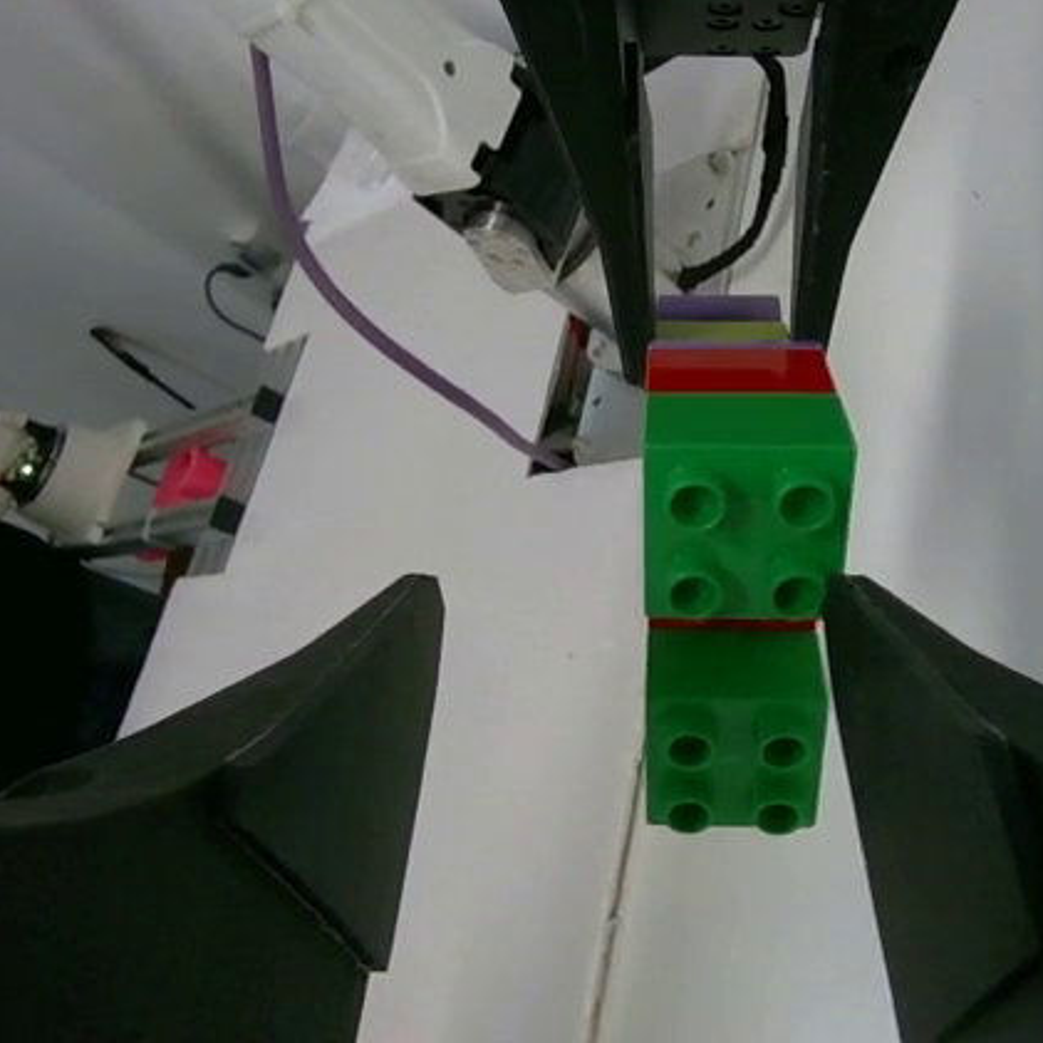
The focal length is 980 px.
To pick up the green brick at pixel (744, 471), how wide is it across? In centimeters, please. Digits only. 3.1
